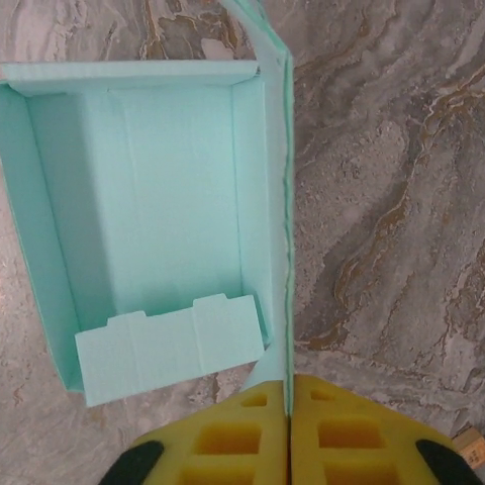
In the camera's view, would moving the gripper a little to the left bring it sideways nearer to the small wooden block near column 470, row 444?
Answer:
No.
If I nudge the small wooden block near column 470, row 444 horizontally to increase its separation from the gripper, does it move right or left?
Answer:
Right.
Want the paper box near column 149, row 169 farther from the image centre? Push it from which side, left or right?
Answer:
Right.
